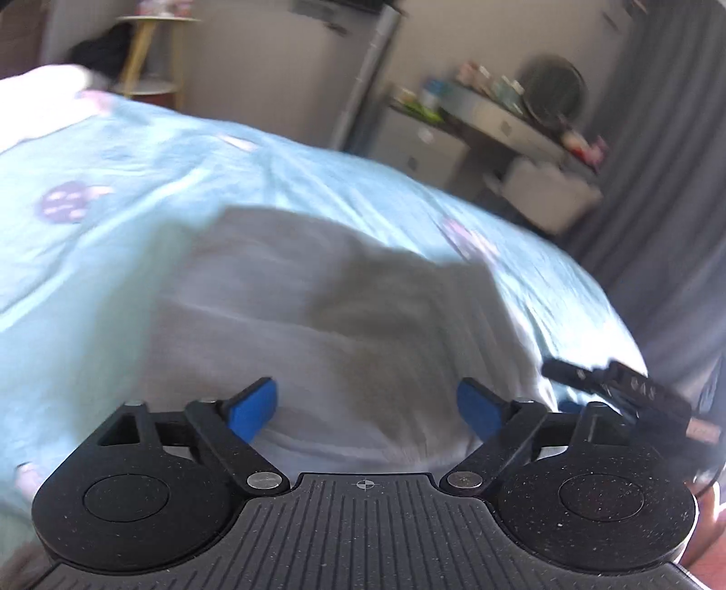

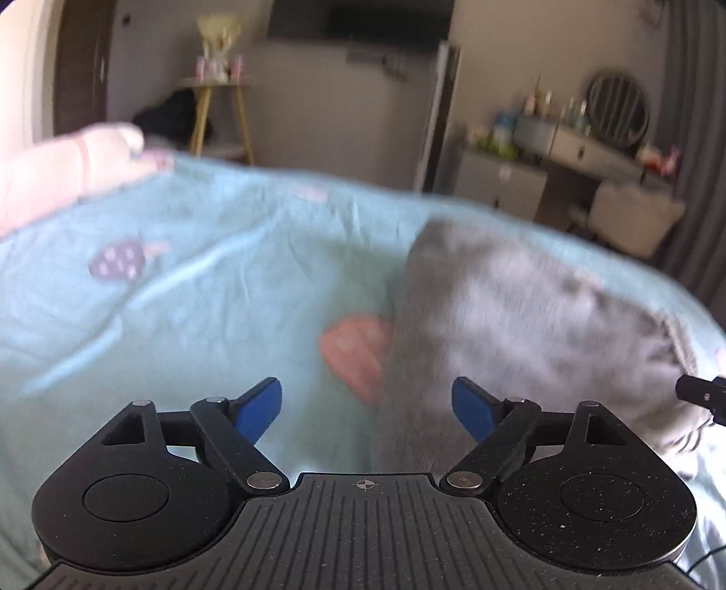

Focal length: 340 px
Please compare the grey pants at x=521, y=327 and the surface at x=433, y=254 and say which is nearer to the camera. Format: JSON {"answer": "grey pants at x=521, y=327"}
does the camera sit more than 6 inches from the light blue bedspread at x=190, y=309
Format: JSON {"answer": true}
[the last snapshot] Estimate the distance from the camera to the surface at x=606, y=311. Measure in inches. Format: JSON {"answer_in": 10.5}
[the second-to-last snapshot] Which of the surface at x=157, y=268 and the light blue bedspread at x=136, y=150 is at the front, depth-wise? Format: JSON {"answer": "surface at x=157, y=268"}
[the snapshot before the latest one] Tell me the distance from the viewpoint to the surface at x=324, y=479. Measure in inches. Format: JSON {"answer_in": 2.4}
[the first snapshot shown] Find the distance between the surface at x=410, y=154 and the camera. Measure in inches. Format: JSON {"answer_in": 55.3}
